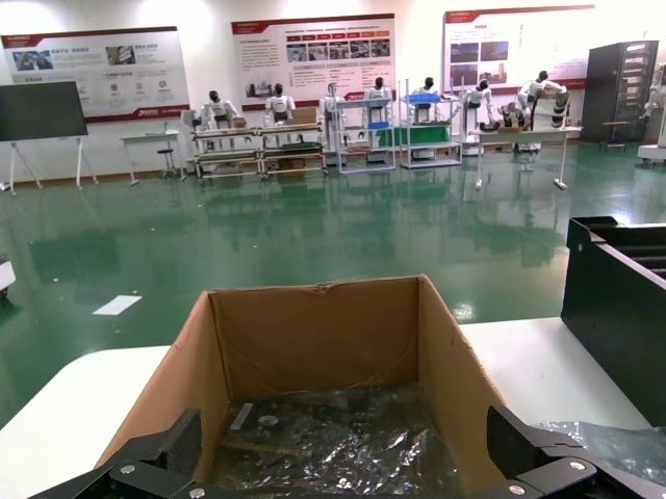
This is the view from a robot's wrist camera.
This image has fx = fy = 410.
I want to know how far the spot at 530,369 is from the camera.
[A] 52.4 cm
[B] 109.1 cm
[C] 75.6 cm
A

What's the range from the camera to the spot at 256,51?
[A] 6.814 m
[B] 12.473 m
A

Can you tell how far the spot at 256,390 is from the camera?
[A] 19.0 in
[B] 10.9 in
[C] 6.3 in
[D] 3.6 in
A

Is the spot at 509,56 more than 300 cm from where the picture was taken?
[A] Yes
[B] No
A

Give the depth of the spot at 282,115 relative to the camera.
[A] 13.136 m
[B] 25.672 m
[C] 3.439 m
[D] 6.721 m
D

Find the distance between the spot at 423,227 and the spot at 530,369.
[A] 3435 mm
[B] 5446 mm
A

